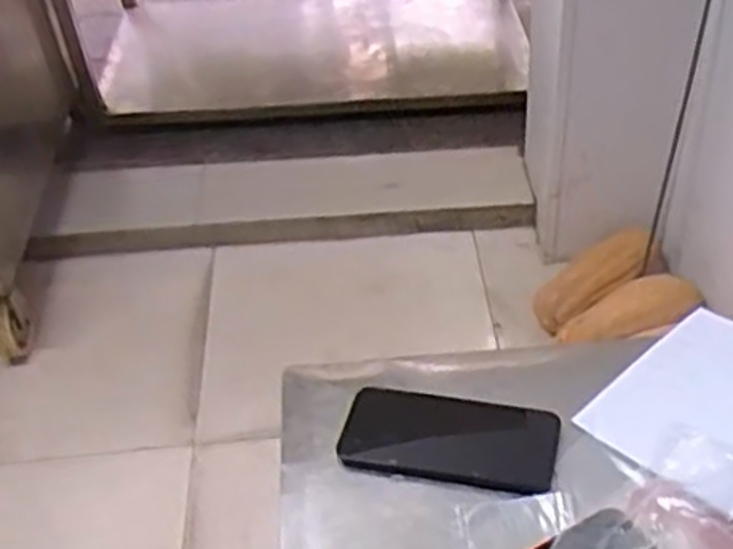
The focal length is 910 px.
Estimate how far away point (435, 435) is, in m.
0.672
